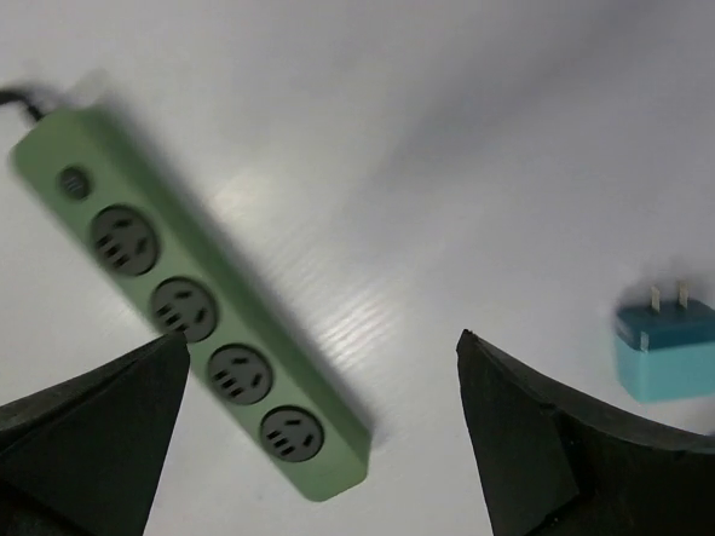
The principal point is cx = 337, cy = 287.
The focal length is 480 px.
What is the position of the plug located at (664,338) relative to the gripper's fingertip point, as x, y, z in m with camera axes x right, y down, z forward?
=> (0.166, 0.006, 0.081)
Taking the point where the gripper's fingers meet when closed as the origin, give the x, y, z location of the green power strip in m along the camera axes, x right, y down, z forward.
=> (-0.119, -0.079, 0.076)
